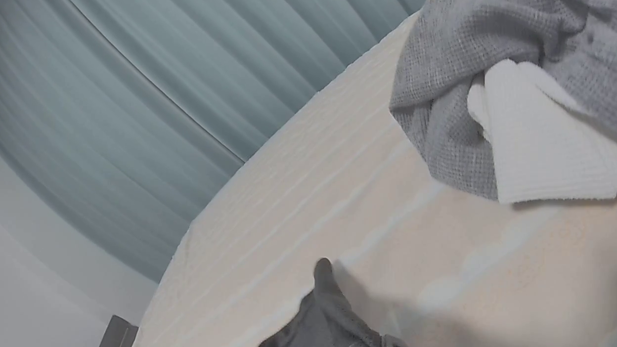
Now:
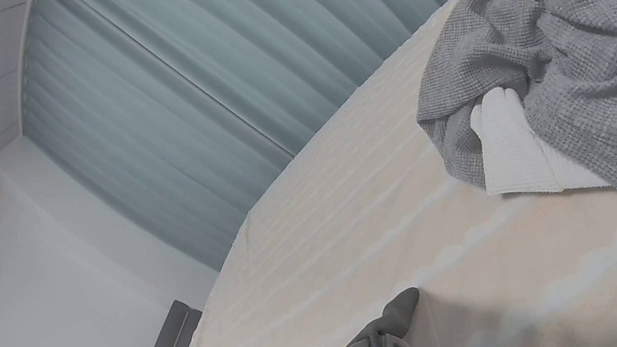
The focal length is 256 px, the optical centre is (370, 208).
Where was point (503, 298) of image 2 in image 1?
out of view
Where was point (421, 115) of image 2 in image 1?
[396, 100]
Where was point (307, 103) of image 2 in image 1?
[264, 107]
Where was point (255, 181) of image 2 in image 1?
[203, 188]
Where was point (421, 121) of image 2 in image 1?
[395, 109]
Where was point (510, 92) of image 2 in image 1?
[527, 64]
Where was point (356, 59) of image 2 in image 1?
[320, 65]
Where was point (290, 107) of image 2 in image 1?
[245, 110]
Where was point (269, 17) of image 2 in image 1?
[232, 12]
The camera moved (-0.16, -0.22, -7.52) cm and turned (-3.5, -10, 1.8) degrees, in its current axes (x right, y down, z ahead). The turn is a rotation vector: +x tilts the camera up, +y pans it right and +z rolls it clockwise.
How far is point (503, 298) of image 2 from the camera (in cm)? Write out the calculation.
In image 1: out of view, so can't triangulate
Depth ~ 15.2 cm
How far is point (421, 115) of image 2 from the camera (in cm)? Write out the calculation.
In image 1: (396, 100)
Lens distortion: small
Without the rotation = (396, 100) rotated by (3.5, 10, -1.8) degrees = (440, 75)
Disparity in y = 75 - 115 = -40 px
Pixels from centre = 75 - 208 = -133 px
Depth = (focal length * move down - pixels from centre * move ahead) / disparity = (256 * (-0.22) - (-133) * (-7.52)) / (-40) = (-56.32 - 1000.16) / (-40) = -1056.48 / (-40) = 26.4 cm
